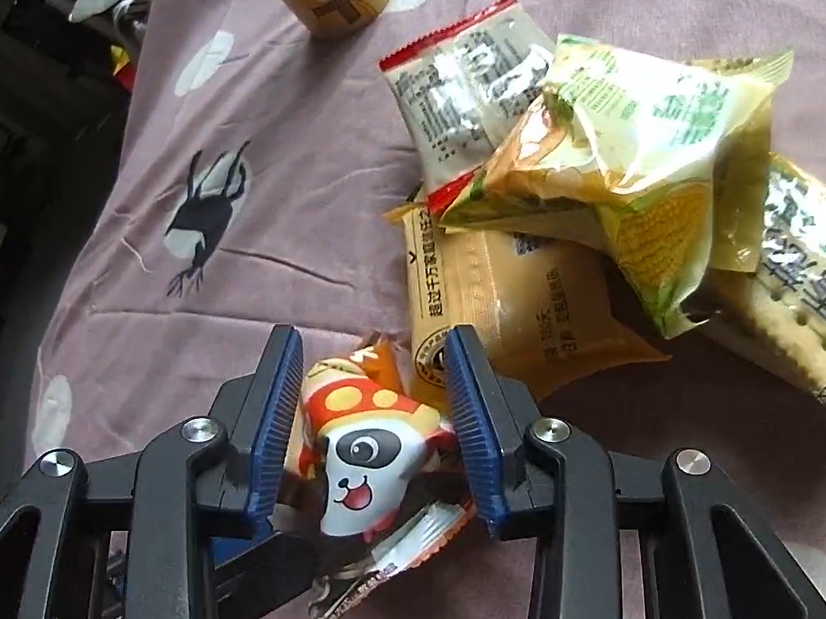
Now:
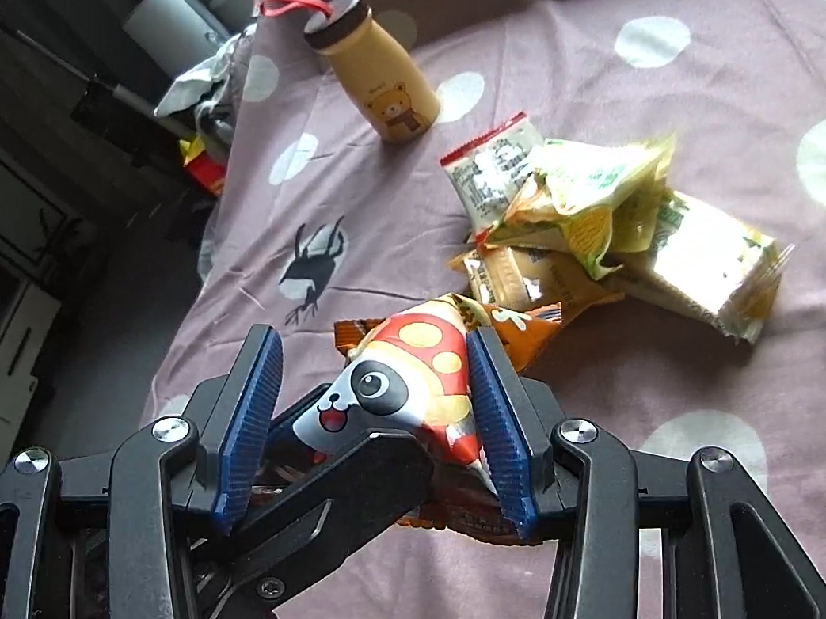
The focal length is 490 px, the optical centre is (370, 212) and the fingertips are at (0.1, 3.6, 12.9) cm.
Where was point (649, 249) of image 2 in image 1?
[754, 270]
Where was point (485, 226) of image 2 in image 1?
[444, 178]
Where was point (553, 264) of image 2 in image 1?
[553, 267]
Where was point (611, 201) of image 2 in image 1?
[709, 171]
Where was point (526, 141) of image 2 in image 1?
[519, 37]
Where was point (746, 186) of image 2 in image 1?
out of view
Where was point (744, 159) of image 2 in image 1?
out of view
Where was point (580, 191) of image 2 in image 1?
[647, 145]
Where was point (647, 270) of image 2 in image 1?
[743, 304]
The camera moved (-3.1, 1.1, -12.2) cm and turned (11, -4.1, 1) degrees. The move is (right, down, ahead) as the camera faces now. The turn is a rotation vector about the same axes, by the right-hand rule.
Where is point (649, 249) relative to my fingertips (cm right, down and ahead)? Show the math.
Same point in image 1: (754, 270)
Lens distortion: too large to triangulate
Depth ≈ 20.9 cm
Right of the camera ≈ 13.5 cm
Down from the camera ≈ 1.8 cm
From the fingertips = (right, down, depth) − fingertips = (13.5, 1.8, 20.9) − (0.1, 3.6, 12.9) = (13.4, -1.8, 8.0) cm
Is that point where the fingertips would close? no
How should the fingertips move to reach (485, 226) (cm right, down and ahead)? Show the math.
Same point in image 1: (444, 178)
Lens distortion: small
With the camera's turn undone = (444, 178) rotated by (-11, 4.1, -1) degrees = (481, 271)
Shift in y = 271 − 226 = 45 px
Pixels from centre = 271 − 212 = 59 px
Depth = (focal length × move down − pixels from centre × move ahead) / shift = (490 × 1.1 − 59 × (-12.2)) / 45 = (539 − (-719.8)) / 45 = 1258.8 / 45 = 28.0 cm
Right of the camera = (x − centre x) × depth / focal length = (485 − 370) × 28.0 / 490 = 6.6 cm
Down from the camera = (y − centre y) × depth / focal length = (226 − 212) × 28.0 / 490 = 0.8 cm
From the fingertips = (right, down, depth) − fingertips = (6.6, 0.8, 28.0) − (0.1, 3.6, 12.9) = (6.5, -2.8, 15.1) cm
Is that point where the fingertips would close? no
